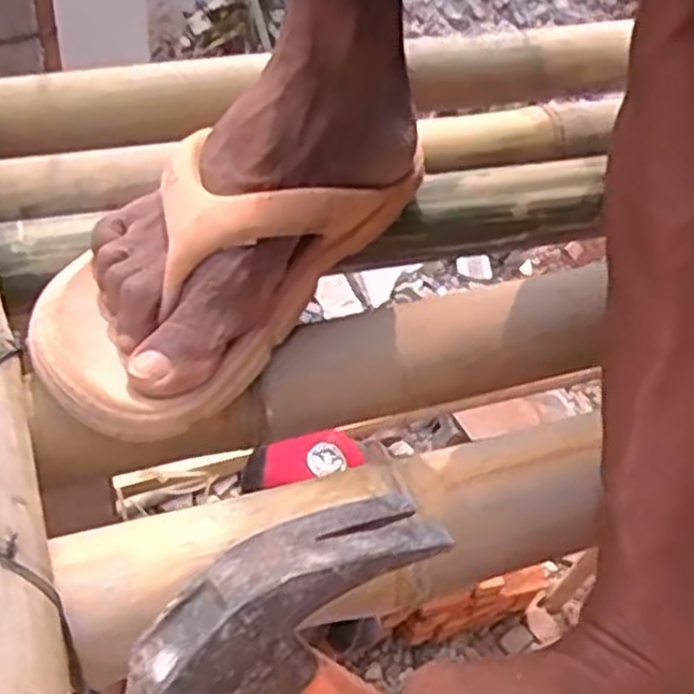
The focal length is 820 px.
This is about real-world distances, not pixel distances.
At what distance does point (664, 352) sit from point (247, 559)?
0.613 feet

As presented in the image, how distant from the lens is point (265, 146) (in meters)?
0.367

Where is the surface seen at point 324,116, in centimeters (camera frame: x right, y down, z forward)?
(-1.1, -10.4, 37.7)

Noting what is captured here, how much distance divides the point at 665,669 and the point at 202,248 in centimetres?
23.5

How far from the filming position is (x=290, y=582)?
187 mm

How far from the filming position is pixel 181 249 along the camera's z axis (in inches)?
13.52

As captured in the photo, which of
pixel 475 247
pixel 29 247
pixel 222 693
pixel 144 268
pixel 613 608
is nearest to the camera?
pixel 222 693

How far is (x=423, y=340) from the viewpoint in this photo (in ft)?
1.373

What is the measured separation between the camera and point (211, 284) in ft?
1.129

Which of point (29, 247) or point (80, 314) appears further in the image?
point (29, 247)

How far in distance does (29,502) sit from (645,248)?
250 millimetres

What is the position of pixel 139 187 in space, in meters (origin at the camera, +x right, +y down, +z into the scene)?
(-0.122, -0.094, 0.475)

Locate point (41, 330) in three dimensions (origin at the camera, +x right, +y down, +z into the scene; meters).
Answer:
(-0.132, -0.007, 0.343)

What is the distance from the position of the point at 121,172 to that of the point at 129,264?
5.46 inches

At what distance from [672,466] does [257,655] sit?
0.594 feet

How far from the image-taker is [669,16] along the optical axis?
0.299 meters

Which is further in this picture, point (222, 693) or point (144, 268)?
point (144, 268)

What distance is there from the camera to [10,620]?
26.8 centimetres

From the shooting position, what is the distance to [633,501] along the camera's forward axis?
0.306 metres

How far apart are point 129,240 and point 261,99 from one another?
0.288ft

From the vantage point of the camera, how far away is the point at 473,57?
0.633m

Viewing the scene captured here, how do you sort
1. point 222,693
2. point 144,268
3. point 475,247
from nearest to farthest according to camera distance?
point 222,693, point 144,268, point 475,247

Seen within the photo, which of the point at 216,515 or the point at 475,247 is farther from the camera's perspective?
the point at 475,247
